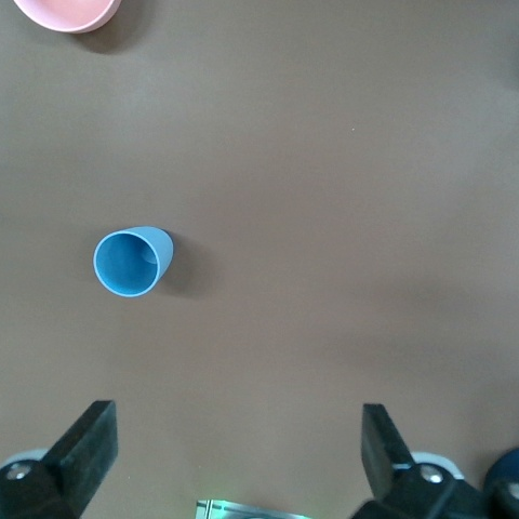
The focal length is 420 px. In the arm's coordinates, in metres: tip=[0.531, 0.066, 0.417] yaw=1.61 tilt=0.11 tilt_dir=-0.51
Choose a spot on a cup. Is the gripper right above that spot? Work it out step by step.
Cup: at (132, 258)
Spot straight below the gripper: (276, 241)
Offset right in the image ≈ -0.193 m
Offset up in the image ≈ -0.016 m
Image right, in the arm's axes = (cos(yaw), sin(yaw)) = (cos(1.61), sin(1.61)) = (-0.039, 0.999)
Image up, in the arm's axes = (-sin(yaw), cos(yaw)) = (-0.999, -0.039)
Move = offset right · image right + offset up · image up = -0.193 · (-0.039, 0.999) + (-0.016) · (-0.999, -0.039) = (0.024, -0.192) m
Goal = tip + move = (0.531, 0.066) + (0.024, -0.192) = (0.555, -0.126) m
Length of the move = √(0.024² + (-0.192)²) = 0.193 m
Lined up (within 0.02 m)? 0.193 ≥ 0.02, so no
